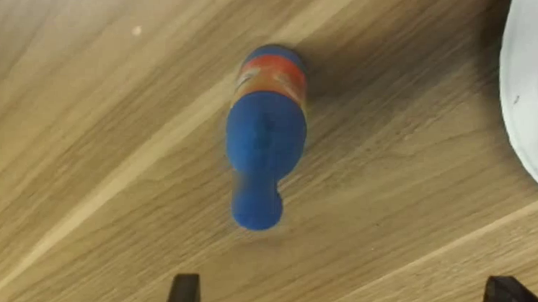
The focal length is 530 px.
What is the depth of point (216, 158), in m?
0.29
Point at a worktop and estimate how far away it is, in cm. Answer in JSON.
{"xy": [392, 196], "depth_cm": 29.9}
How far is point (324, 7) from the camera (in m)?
0.24
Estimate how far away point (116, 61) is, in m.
0.27
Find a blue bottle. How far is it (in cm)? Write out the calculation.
Pixel: (263, 135)
Opposite edges: (225, 137), (306, 137)
Size in the image = 306 − 225 = 81 px
Physical size ≈ 3.1 cm
Distance from the camera = focal length × physical size ÷ size in the image = 530 × 3.1 ÷ 81 = 20.3 cm
